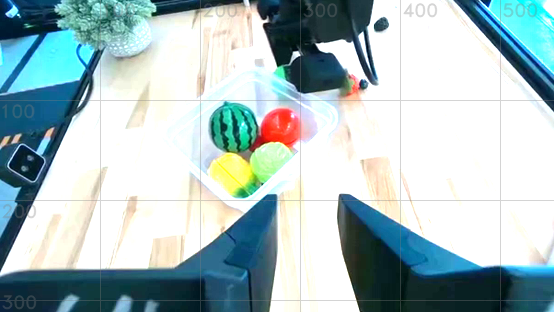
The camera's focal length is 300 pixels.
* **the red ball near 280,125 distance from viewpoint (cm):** 38.8
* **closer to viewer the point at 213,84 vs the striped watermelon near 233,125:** striped watermelon near 233,125
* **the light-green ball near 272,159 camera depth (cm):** 35.3
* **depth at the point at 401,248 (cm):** 6.6
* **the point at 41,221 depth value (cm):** 40.4
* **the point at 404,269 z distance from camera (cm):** 6.0
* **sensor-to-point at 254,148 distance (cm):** 40.5
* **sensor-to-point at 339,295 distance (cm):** 30.5
